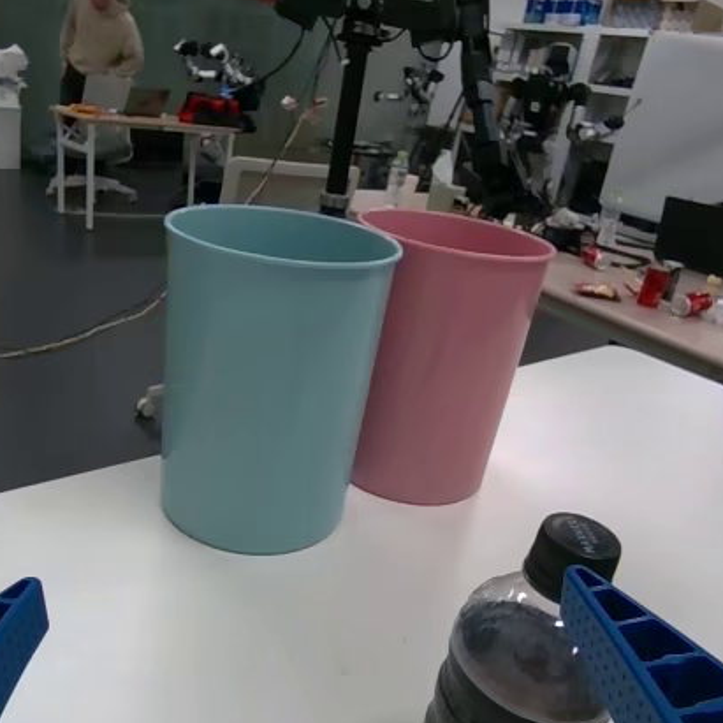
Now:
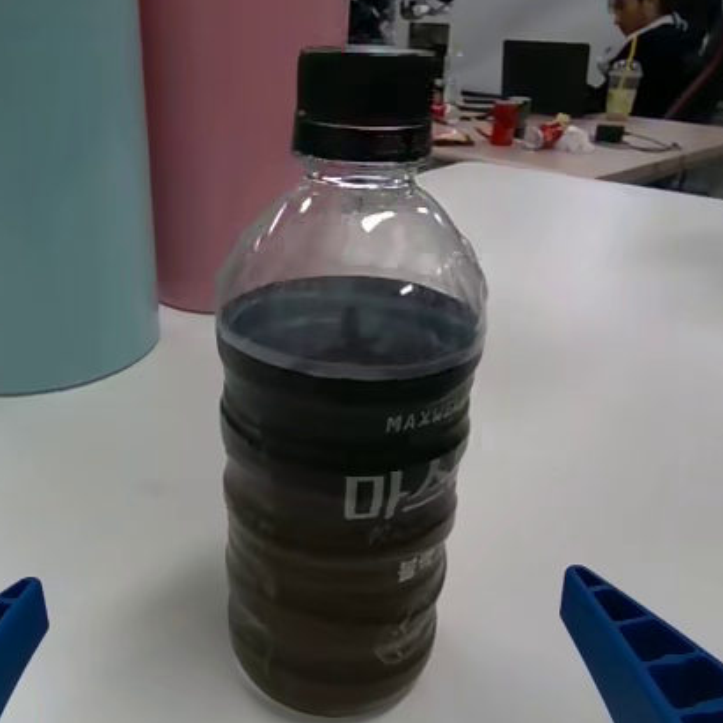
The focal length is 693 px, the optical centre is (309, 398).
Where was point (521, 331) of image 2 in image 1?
[639, 570]
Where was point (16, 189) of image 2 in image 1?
[282, 422]
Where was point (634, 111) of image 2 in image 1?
out of view
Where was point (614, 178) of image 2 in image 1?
out of view
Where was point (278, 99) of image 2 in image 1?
[474, 357]
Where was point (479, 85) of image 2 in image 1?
[633, 207]
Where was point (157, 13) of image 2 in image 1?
[397, 285]
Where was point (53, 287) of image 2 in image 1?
[286, 486]
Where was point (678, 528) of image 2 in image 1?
out of view
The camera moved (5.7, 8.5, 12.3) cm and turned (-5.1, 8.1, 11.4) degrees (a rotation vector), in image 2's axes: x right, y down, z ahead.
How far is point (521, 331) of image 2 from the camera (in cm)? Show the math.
Same point in image 1: (639, 570)
Lens distortion: small
Corrected for the turn = (639, 570) rotated by (5.1, -8.1, -11.4) degrees = (542, 444)
Parallax in y = 444 - 331 = 113 px
Pixels from centre = 444 - 398 = 46 px
Depth = (focal length * move down - pixels from centre * move ahead) / parallax = (693 * 8.5 - 46 * 12.3) / 113 = (5890.5 - 565.8) / 113 = 5324.7 / 113 = 47.1 cm
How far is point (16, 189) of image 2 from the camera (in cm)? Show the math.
Same point in image 1: (282, 422)
Lens distortion: small
Corrected for the turn = (282, 422) rotated by (5.1, -8.1, -11.4) degrees = (182, 375)
Parallax in y = 375 - 189 = 186 px
Pixels from centre = 375 - 398 = -23 px
Depth = (focal length * move down - pixels from centre * move ahead) / parallax = (693 * 8.5 - (-23) * 12.3) / 186 = (5890.5 - (-282.9)) / 186 = 6173.4 / 186 = 33.2 cm
